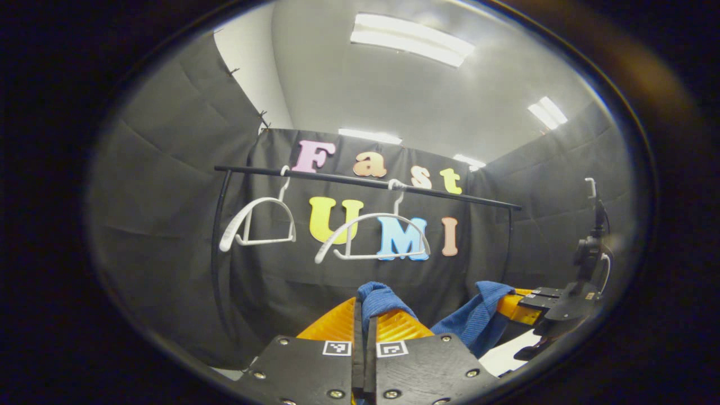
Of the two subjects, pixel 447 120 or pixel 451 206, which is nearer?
pixel 451 206

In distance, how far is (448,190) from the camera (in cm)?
113.6

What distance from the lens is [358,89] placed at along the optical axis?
185.5 centimetres

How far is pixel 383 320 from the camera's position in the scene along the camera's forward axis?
8.9cm

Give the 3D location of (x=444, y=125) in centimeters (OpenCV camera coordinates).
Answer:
(122.1, -128.7, 214.5)

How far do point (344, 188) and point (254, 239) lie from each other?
64.1cm

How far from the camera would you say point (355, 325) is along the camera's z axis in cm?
8.2

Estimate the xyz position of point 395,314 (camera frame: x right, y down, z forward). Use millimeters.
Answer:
(24, 81, 96)

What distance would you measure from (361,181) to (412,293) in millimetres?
843

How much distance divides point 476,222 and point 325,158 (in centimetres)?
116.1

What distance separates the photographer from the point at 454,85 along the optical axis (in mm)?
1361

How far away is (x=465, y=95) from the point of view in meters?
1.453

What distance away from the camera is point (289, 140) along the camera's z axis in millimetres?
1198

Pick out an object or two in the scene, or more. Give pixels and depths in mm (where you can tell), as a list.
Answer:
- blue ribbed cloth (475, 318)
- black rail (365, 181): 413 mm

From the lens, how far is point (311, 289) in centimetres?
80.9

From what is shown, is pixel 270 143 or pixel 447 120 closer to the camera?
pixel 270 143

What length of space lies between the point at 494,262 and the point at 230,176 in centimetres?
149.7

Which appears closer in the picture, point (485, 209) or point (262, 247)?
point (262, 247)
